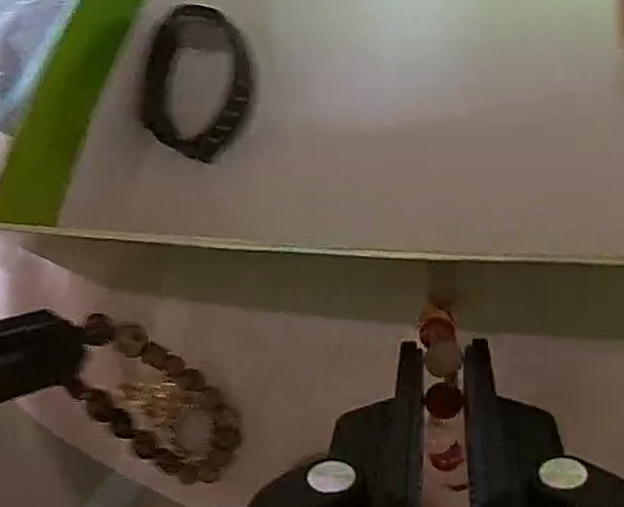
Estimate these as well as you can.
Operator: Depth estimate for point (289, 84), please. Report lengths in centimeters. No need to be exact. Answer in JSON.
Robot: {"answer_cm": 25}
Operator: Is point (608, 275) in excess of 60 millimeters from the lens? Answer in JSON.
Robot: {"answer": true}
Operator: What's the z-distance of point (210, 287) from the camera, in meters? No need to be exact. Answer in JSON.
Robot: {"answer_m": 0.19}
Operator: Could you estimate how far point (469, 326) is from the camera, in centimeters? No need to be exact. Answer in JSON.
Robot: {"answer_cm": 17}
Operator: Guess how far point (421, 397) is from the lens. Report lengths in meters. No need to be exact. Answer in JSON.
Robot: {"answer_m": 0.10}
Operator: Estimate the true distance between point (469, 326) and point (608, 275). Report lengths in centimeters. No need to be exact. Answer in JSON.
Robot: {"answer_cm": 7}
